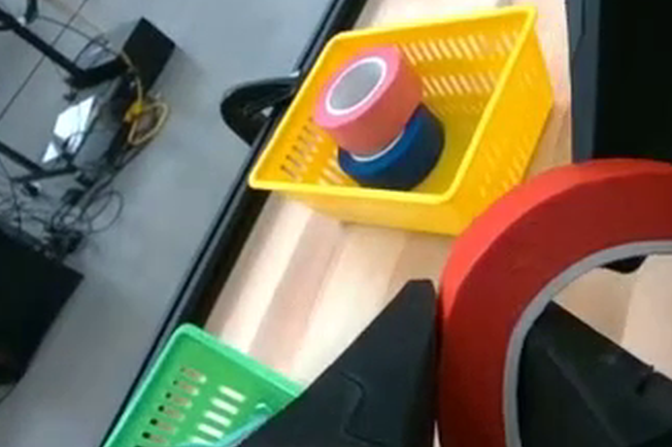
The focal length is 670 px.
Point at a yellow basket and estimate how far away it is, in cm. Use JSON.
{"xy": [477, 56], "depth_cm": 37.5}
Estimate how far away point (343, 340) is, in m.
0.363
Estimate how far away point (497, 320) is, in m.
0.086
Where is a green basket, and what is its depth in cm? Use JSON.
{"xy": [207, 394], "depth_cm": 34.3}
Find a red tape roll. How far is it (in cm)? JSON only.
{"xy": [596, 213], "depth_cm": 8.4}
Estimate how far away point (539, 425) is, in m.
0.083
